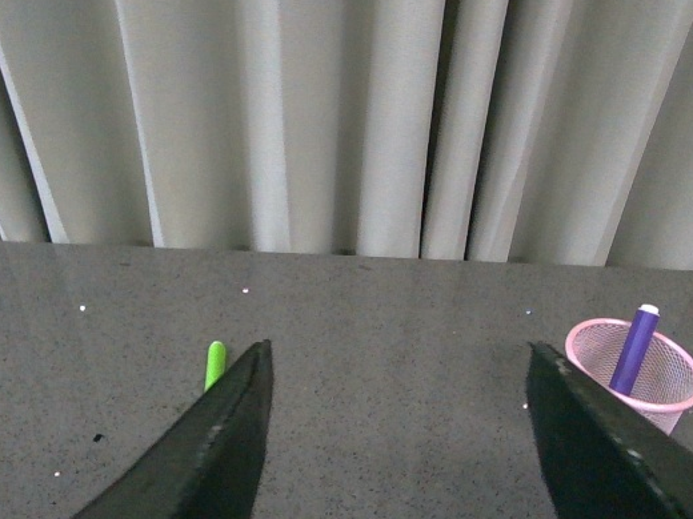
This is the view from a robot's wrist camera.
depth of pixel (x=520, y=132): 23 inches
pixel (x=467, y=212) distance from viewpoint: 25 inches
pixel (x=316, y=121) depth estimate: 23 inches
